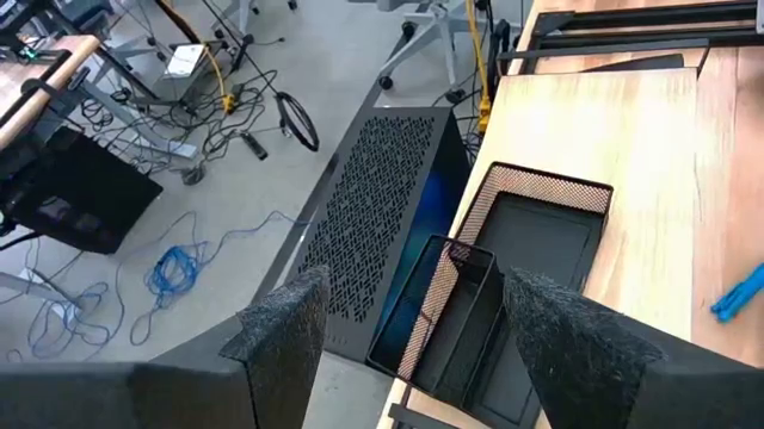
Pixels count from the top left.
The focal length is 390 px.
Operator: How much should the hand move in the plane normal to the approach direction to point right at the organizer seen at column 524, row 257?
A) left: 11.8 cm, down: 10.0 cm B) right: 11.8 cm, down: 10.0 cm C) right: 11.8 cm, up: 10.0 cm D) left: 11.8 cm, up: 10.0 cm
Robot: B
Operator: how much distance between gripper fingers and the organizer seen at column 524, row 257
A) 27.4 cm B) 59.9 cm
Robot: A
